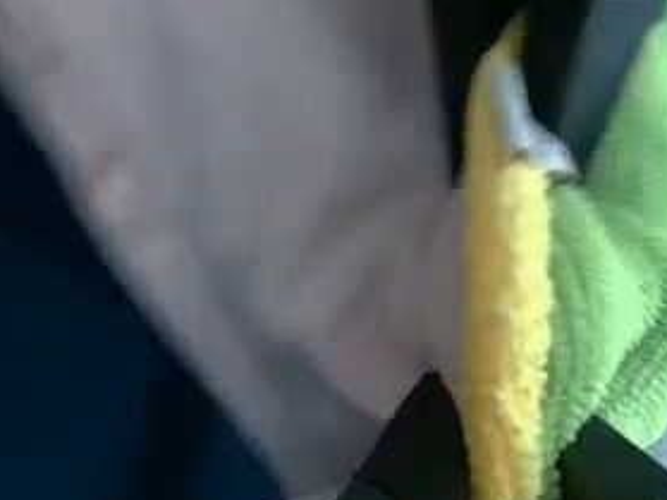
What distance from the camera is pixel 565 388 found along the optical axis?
94 mm

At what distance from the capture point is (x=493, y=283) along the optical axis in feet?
0.325

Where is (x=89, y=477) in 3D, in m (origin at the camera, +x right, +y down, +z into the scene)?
(-0.084, 0.079, 0.276)

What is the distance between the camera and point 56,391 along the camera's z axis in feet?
0.923

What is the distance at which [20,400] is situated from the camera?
0.902 ft

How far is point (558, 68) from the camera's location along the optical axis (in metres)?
0.116

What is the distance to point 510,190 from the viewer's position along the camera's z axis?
10.7 centimetres

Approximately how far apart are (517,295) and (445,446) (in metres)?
0.026

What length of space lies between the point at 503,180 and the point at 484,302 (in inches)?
0.77

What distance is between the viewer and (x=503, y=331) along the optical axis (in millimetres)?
96

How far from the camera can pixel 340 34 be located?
19.0 centimetres

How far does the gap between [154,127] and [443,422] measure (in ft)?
0.539

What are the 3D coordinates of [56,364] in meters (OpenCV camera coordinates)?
(-0.097, 0.041, 0.285)

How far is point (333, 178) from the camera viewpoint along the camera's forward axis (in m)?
0.191

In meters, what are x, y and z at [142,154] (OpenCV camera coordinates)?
(-0.055, -0.028, 0.233)
